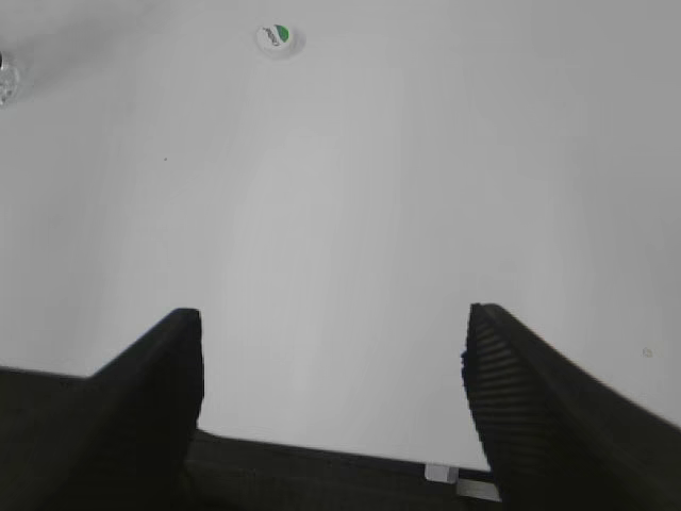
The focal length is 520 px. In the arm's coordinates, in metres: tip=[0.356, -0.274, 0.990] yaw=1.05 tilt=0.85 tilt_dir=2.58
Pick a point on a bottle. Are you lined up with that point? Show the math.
Bottle: at (7, 69)
Where the gripper would land if it went straight down: (318, 424)
Gap right in the image ~ -0.240 m
Gap up in the image ~ 0.262 m
Image right, in the arm's axes = (cos(yaw), sin(yaw)) = (cos(1.05), sin(1.05)) = (0.498, 0.867)
Image up, in the arm's axes = (-sin(yaw), cos(yaw)) = (-0.867, 0.498)
Move = gap right * image right + gap up * image up = -0.240 * (0.498, 0.867) + 0.262 * (-0.867, 0.498) = (-0.347, -0.078) m
Goal = tip + move = (0.356, -0.274) + (-0.347, -0.078) = (0.009, -0.352) m
Distance to move = sqrt((-0.347)**2 + (-0.078)**2) = 0.356 m
Lined up (within 0.02 m)? 0.356 >= 0.02, so no
